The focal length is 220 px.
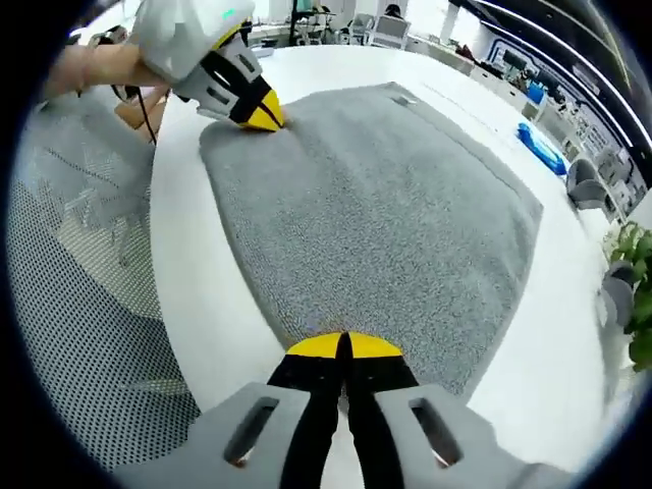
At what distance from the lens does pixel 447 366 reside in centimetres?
11.4

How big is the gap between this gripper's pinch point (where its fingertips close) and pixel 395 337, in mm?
27

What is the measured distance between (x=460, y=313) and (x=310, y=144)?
0.206 m

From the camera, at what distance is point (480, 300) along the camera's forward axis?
13.8 cm

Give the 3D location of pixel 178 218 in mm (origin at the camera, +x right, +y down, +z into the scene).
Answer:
(-140, -17, 152)

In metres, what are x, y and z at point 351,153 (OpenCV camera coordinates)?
(0.014, -0.084, 0.202)

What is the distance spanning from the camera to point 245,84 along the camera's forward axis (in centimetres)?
15.6

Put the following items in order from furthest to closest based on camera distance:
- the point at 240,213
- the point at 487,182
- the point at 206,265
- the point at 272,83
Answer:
the point at 272,83 > the point at 487,182 > the point at 240,213 > the point at 206,265

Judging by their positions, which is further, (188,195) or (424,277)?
(188,195)

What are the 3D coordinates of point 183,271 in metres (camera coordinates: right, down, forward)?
(-0.115, 0.025, 0.130)

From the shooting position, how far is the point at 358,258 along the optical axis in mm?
148

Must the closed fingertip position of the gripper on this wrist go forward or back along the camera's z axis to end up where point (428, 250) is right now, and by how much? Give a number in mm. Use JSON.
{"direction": "forward", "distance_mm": 28}

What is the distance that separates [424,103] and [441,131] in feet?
0.347

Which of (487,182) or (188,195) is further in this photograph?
(487,182)

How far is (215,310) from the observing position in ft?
0.396

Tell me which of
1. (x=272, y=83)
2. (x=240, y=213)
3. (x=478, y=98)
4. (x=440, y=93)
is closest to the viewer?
(x=240, y=213)

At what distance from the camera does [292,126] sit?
0.221 m

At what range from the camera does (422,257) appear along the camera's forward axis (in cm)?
15.2

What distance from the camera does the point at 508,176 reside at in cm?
23.2

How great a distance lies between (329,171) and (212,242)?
116 millimetres

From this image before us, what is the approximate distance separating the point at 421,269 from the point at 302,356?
10.5cm

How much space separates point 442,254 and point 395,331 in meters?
0.072

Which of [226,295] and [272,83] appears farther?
[272,83]

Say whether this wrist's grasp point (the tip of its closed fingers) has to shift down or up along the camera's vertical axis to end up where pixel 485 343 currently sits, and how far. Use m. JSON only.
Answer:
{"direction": "down", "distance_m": 0.025}

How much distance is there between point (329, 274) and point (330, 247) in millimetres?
20

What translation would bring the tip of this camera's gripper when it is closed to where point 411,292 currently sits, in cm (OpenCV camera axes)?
(3.9, -1.8, 1.1)

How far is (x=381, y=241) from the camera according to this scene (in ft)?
0.509
